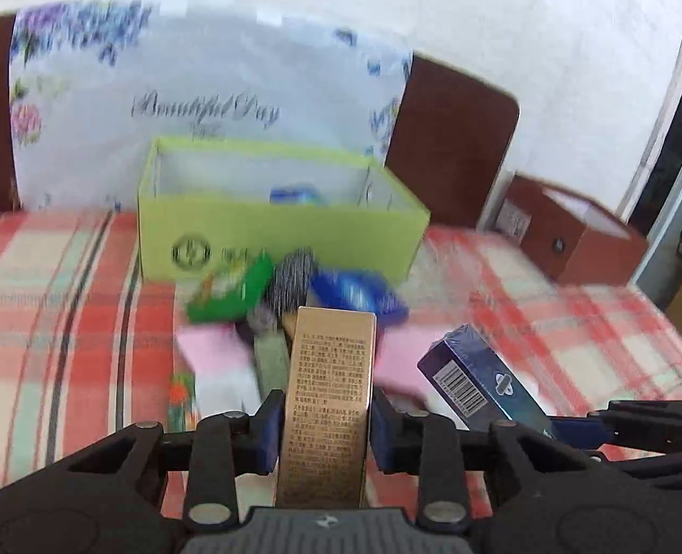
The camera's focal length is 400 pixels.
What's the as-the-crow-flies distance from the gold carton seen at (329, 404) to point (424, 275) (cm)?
36.3
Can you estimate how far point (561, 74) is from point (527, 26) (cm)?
12.0
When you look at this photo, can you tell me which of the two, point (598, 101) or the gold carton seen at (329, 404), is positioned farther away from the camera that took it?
point (598, 101)
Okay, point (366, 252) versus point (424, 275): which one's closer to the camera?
point (366, 252)
